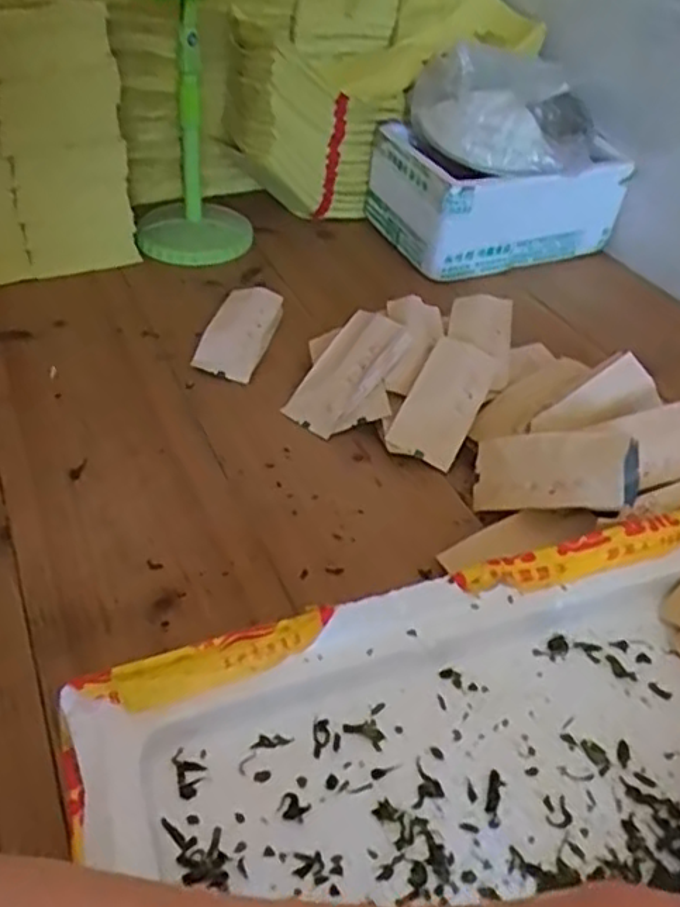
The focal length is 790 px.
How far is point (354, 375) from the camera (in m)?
0.627
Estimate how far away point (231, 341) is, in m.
0.699
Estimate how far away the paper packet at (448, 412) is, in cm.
60.8
